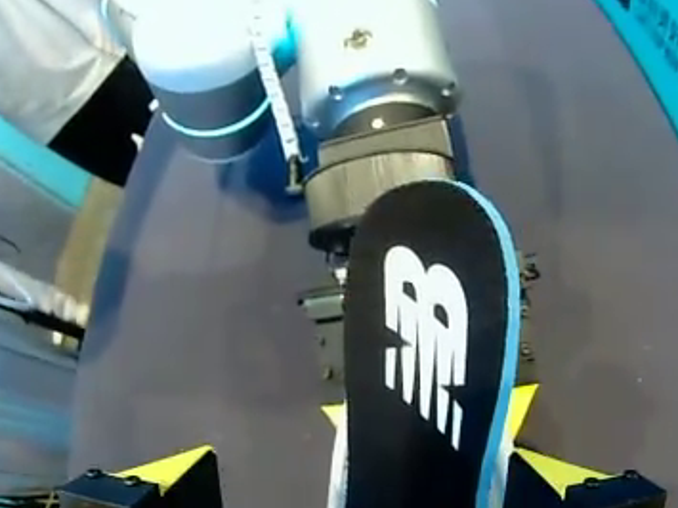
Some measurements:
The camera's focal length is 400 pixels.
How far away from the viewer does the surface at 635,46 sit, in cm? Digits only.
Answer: 29
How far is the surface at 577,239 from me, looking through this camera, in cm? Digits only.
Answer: 25
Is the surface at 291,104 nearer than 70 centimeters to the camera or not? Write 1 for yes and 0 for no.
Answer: 1
